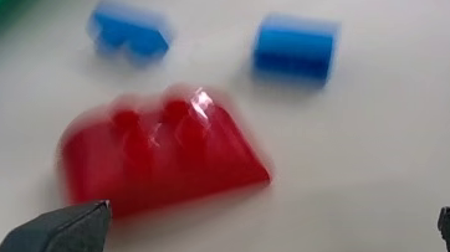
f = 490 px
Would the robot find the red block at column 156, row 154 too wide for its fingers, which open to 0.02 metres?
Yes

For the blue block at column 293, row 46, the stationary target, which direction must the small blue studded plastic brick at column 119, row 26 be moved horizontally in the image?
Right

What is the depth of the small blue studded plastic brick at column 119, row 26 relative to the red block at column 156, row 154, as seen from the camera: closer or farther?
Farther

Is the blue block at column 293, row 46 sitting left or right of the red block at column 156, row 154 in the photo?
Right

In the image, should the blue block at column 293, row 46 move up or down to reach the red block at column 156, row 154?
Down

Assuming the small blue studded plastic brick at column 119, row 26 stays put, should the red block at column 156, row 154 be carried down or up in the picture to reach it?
Up

